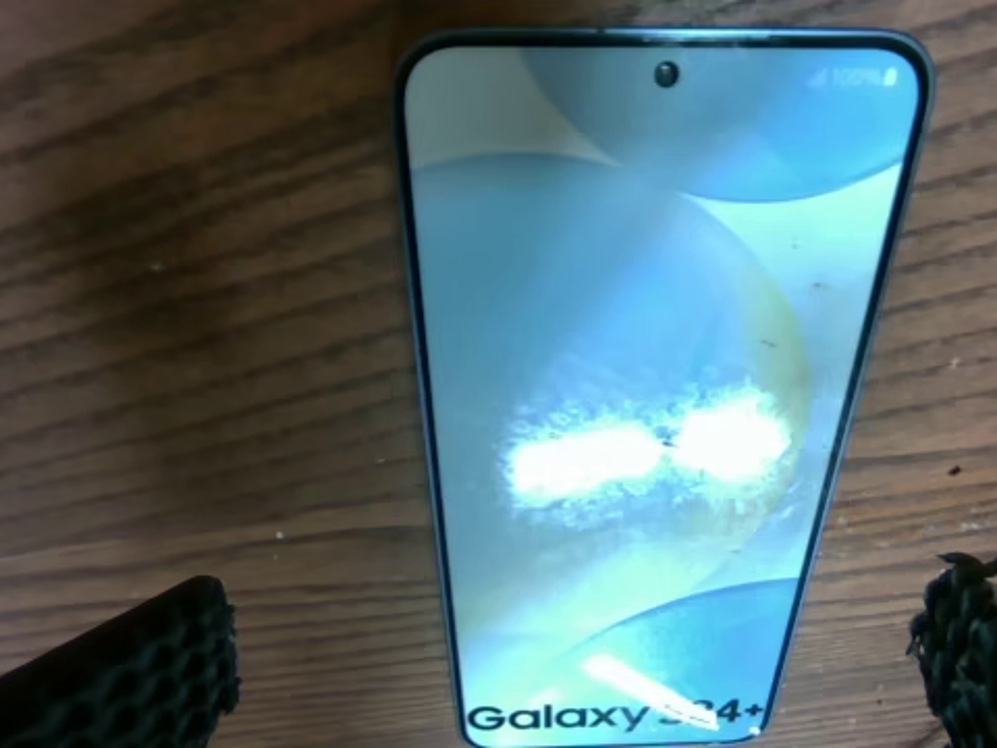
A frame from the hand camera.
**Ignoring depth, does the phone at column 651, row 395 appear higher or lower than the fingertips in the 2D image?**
The phone at column 651, row 395 is higher in the 2D image.

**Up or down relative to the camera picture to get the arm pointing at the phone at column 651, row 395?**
From the wrist cam's viewpoint, getting the tool on the phone at column 651, row 395 means going up.

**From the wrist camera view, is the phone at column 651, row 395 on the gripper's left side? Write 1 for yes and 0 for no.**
0

